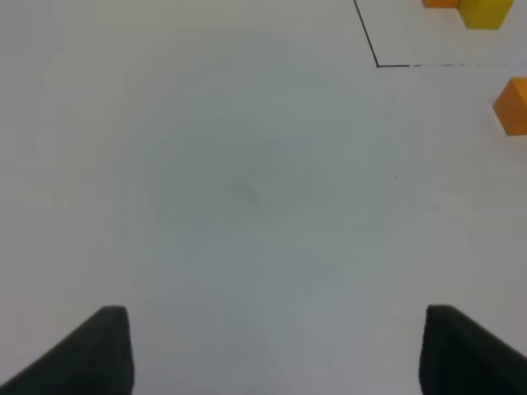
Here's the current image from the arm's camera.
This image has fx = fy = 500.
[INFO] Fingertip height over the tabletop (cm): 21.5
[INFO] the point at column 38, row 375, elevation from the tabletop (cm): 24.0
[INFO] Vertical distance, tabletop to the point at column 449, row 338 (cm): 23.3
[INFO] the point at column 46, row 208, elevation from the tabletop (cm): 0.0
